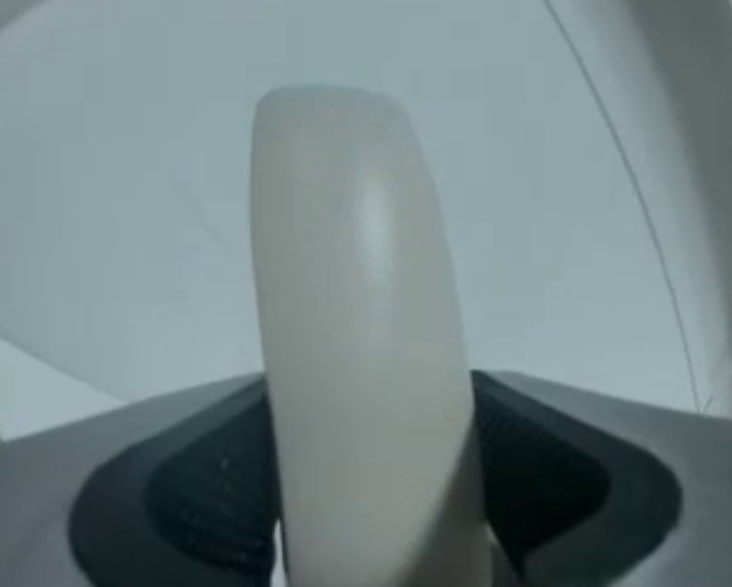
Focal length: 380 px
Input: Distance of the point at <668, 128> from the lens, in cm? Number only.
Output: 110.0
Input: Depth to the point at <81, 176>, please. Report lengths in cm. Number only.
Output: 56.4
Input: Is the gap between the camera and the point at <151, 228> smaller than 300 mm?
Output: No.
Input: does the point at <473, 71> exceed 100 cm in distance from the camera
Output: No.
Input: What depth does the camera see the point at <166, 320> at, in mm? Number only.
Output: 676
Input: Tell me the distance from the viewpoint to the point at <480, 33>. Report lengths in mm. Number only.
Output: 748
